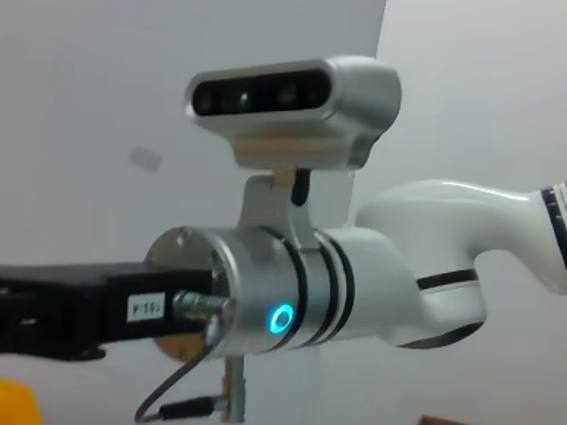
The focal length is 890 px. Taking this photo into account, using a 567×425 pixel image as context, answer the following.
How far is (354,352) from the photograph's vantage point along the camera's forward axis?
290.2cm

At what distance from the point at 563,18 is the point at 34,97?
2.015 m

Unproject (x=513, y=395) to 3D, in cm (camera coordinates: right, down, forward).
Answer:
(73.1, 58.6, 294.1)

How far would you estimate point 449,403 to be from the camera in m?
2.930

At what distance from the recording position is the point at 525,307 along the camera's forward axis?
292.6cm

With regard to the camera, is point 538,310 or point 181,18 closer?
point 181,18

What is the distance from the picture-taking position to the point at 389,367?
9.554ft

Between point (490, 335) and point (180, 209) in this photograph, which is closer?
point (180, 209)

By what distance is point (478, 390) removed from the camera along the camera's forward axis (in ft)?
9.627

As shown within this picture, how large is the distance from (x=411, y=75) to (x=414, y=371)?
3.189ft

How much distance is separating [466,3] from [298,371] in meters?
1.880

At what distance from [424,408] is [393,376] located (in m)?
0.143

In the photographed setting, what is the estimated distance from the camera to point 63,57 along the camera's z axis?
2.797 ft

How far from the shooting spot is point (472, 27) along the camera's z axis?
8.353 feet

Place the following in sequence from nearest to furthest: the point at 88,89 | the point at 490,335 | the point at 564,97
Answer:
the point at 88,89, the point at 564,97, the point at 490,335

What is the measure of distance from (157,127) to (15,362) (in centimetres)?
27.2

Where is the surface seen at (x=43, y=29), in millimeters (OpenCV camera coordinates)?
(-232, -177, 850)

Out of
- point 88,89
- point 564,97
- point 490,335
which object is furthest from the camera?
point 490,335

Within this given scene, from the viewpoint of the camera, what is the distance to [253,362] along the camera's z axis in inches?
34.51

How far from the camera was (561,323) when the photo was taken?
2934 millimetres

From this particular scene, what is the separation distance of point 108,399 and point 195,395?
0.085m

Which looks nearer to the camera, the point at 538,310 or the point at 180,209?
the point at 180,209

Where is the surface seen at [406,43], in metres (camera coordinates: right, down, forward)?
(0.341, -0.473, 2.548)
